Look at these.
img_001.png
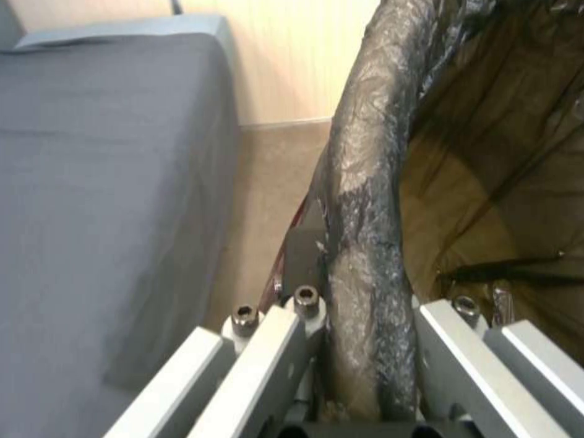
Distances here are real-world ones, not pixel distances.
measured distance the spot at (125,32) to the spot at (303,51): 45.9 cm.
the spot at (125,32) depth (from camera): 74.2 cm.
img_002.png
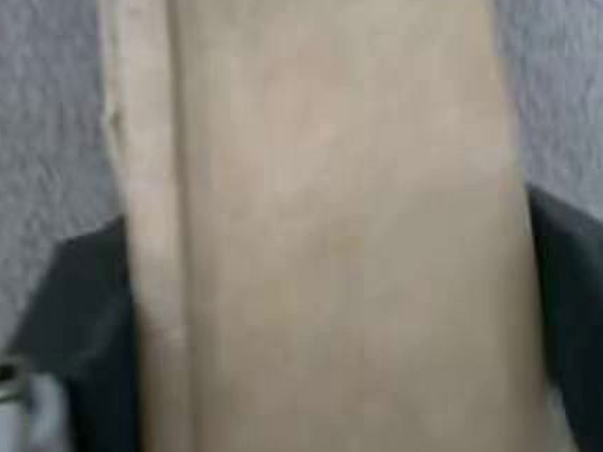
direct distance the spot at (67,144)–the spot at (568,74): 11.6 cm.
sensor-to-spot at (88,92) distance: 14.8 cm.
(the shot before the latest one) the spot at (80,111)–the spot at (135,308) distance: 37.3 cm.
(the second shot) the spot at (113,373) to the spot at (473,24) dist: 8.2 cm.
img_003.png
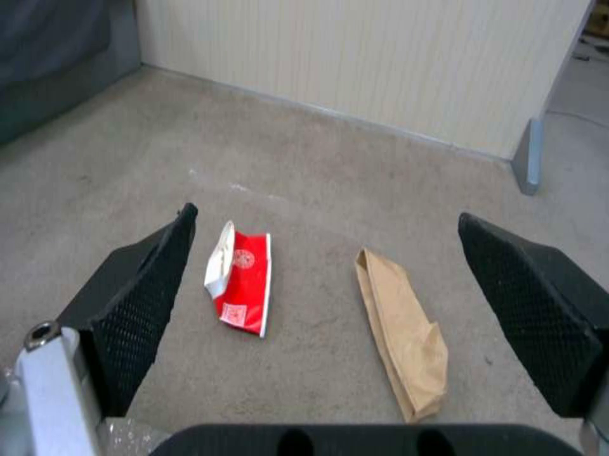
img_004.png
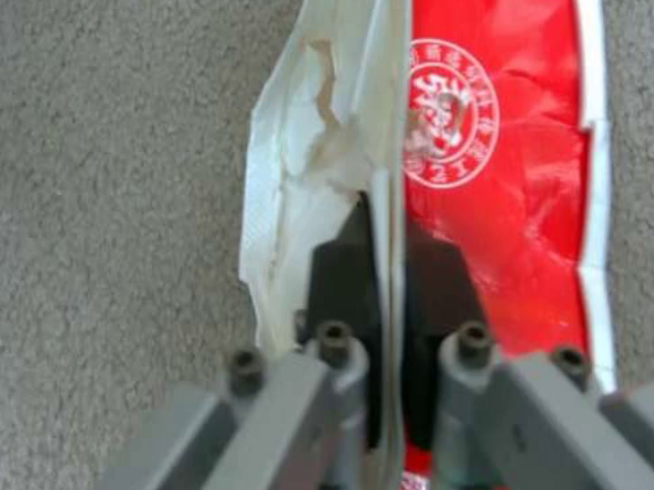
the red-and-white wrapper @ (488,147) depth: 12.6 cm.
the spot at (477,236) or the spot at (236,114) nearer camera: The spot at (477,236).
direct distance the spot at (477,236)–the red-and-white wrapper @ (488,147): 2.0 cm.
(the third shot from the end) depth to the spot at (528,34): 16.3 cm.
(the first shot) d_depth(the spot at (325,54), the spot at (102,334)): 56.9 cm.
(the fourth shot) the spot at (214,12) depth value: 15.5 cm.
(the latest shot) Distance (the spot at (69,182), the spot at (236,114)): 5.8 cm.
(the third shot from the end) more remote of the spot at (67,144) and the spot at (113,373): The spot at (67,144).
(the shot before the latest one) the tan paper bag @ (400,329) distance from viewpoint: 43.9 cm.
